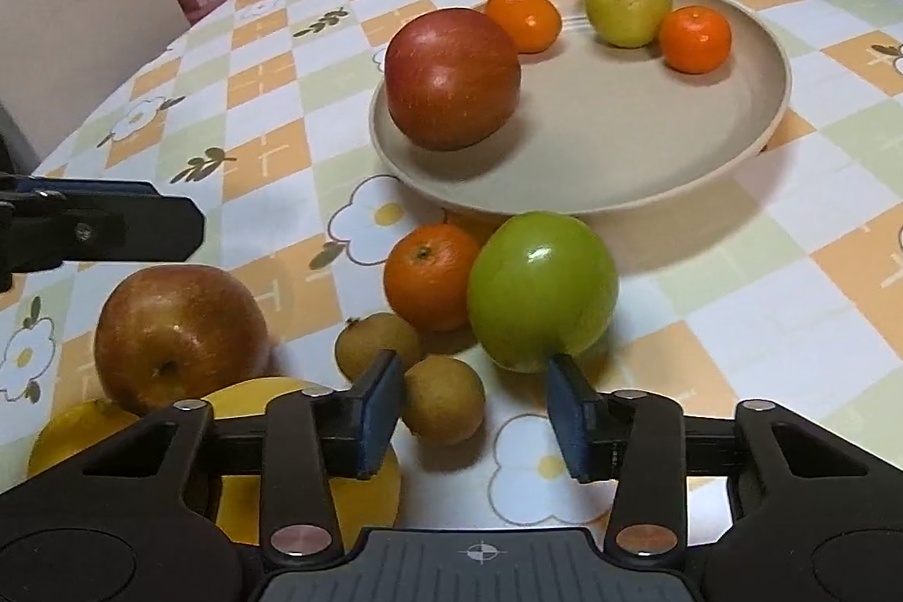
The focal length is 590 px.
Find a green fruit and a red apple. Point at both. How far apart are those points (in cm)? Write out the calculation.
Green fruit: pixel (543, 286), depth ≈ 16.3 cm
Red apple: pixel (451, 69), depth ≈ 24.2 cm
Gap across the image ≈ 8.8 cm
Depth gap = 24.2 - 16.3 = 7.9 cm
Straight-line distance = √(gap across the image² + depth gap²) = √(8.8² + 7.9²) = 11.8 cm
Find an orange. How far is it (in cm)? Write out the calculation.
Pixel: (429, 264)
Edge pixels: (419, 329), (437, 224)
Apparent span = √((437 - 419)² + (329 - 224)²) = 107 px
Real span ≈ 3.7 cm
Depth = focal length × real span / apparent span = 590 × 3.7 / 107 = 20.4 cm
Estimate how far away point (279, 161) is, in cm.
31.5
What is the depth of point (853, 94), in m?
0.24
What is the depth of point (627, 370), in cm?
18.1
